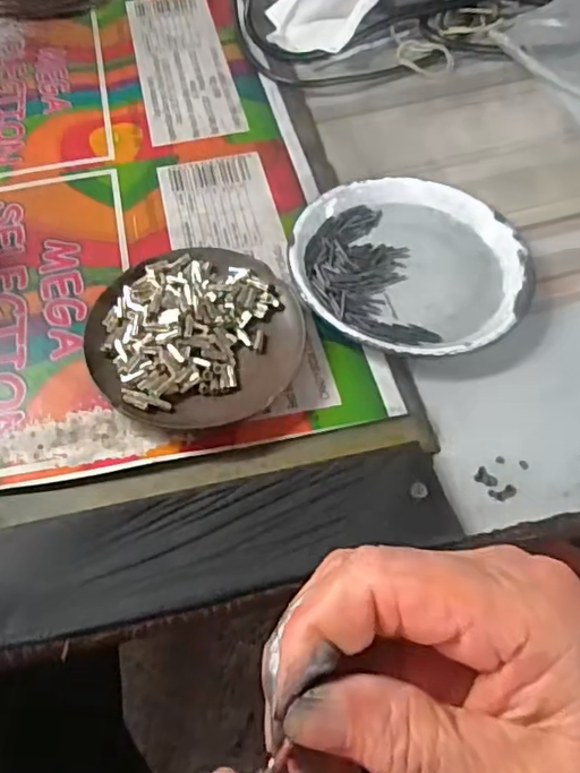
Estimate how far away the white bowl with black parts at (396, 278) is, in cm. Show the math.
Edges: (289, 266), (534, 266)
Real size ≈ 14.3 cm
Size in the image = 534 - 289 = 245 px
Focal length ≈ 660 px
Distance = focal length · real size / size in the image = 660 · 14.3 / 245 = 38.5 cm
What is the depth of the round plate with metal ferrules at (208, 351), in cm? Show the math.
Edges: (83, 341), (306, 341)
Real size ≈ 12.0 cm
Size in the image = 306 - 83 = 223 px
Distance = focal length · real size / size in the image = 660 · 12.0 / 223 = 35.5 cm
